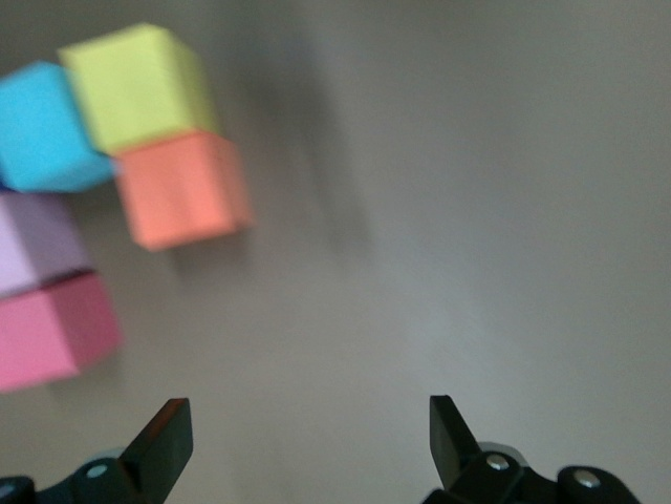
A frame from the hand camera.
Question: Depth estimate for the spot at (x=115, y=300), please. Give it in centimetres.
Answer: 32.8 centimetres

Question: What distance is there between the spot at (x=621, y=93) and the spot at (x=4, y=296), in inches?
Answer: 17.9 inches

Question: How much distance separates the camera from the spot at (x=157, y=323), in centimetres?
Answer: 32.9 centimetres

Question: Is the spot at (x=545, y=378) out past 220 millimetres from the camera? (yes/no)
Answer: yes

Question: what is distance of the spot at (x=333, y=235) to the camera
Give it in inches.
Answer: 12.4 inches

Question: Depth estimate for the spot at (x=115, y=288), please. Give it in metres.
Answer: 0.326 metres

